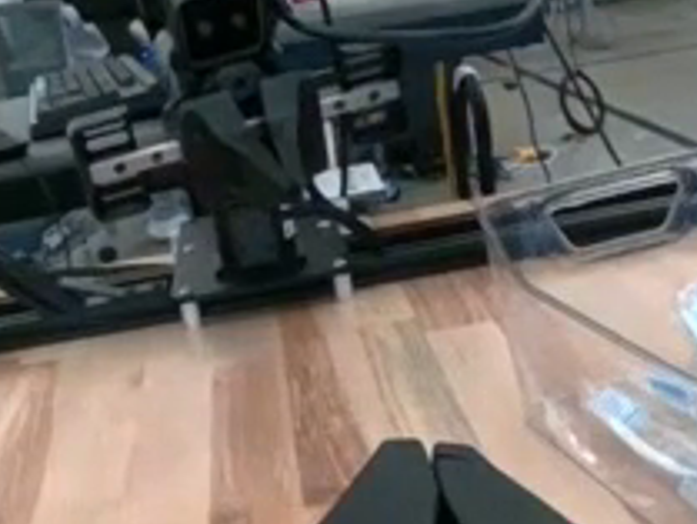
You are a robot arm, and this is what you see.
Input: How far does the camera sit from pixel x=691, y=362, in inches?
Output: Roughly 22.4 inches.
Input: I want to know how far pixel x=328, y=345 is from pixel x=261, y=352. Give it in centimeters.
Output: Roughly 4.2 centimeters.
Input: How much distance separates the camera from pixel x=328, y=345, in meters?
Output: Roughly 0.670 meters.
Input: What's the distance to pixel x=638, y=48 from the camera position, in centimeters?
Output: Roughly 508.2 centimeters.
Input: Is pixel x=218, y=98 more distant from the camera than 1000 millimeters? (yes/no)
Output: No.
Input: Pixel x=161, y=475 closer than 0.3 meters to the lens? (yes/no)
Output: No.
